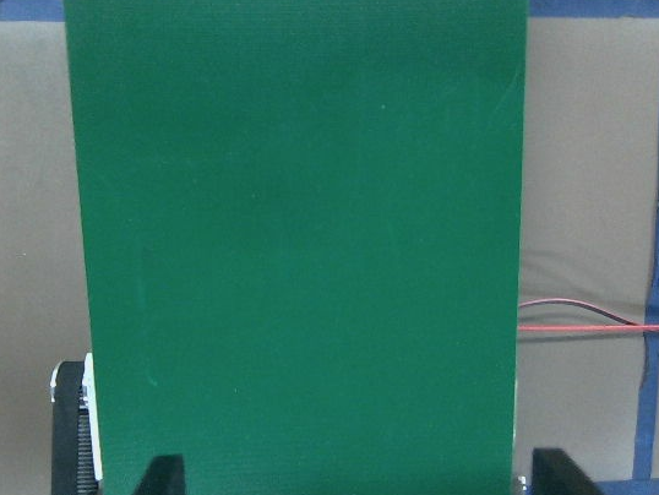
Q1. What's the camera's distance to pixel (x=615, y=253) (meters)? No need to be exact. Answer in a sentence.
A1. Pixel (x=615, y=253) has a depth from the camera of 0.28 m.

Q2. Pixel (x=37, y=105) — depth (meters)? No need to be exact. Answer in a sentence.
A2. Measured from the camera, pixel (x=37, y=105) is 0.25 m away.

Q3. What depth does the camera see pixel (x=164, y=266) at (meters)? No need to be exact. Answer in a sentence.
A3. Pixel (x=164, y=266) appears at a camera distance of 0.19 m.

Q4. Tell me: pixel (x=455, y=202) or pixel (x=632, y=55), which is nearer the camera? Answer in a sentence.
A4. Depth-wise, of pixel (x=455, y=202) and pixel (x=632, y=55), the nearer is pixel (x=455, y=202).

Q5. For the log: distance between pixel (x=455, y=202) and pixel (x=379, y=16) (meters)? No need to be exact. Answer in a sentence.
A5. The distance of pixel (x=455, y=202) from pixel (x=379, y=16) is about 0.07 m.

